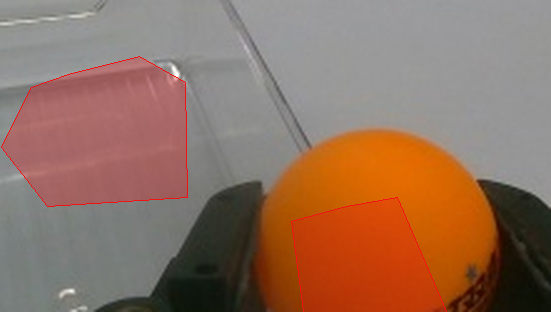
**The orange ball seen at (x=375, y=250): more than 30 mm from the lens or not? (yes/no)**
yes

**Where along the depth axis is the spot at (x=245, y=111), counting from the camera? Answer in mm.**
219 mm

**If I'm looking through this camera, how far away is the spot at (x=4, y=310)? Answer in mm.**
197 mm

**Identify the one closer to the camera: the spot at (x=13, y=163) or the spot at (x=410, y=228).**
the spot at (x=410, y=228)

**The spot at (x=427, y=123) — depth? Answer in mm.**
286 mm

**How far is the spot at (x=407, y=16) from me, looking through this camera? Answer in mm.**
347 mm

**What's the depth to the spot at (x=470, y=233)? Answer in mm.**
67 mm

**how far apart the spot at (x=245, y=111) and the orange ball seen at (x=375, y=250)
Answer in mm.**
158 mm

